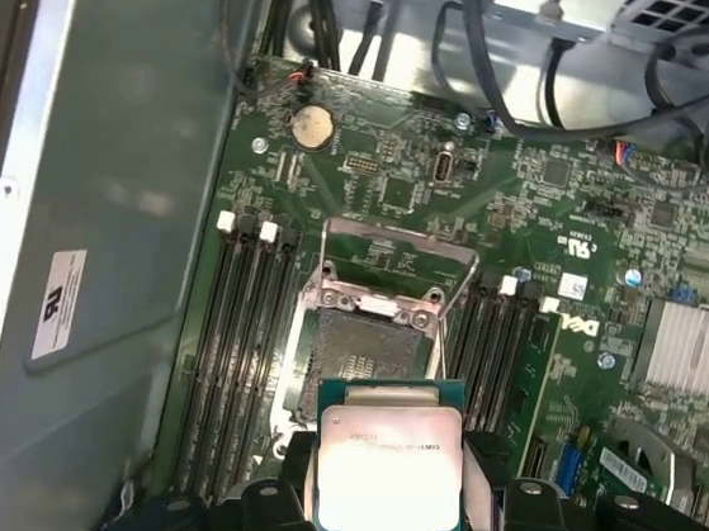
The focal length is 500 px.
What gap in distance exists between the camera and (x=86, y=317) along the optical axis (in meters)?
0.161

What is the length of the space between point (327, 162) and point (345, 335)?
8.7 cm

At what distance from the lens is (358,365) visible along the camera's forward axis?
0.252 metres

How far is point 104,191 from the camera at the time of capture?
15.1cm

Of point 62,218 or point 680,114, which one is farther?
point 680,114

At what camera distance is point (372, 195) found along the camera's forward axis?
0.252 m

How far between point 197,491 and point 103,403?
0.091 metres

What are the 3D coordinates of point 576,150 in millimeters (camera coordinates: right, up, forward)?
(112, 58, 250)

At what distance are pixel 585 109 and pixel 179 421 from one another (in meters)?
0.267

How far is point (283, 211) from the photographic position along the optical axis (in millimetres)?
253

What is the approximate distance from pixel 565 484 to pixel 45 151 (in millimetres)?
262

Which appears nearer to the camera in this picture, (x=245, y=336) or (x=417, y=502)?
(x=417, y=502)

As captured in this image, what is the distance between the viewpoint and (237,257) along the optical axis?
0.831 feet

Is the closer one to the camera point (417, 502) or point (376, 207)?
point (417, 502)

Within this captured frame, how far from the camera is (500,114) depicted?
0.221 metres

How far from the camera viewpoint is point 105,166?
0.148 m

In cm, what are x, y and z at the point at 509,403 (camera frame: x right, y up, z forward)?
(7.7, -6.9, 25.1)
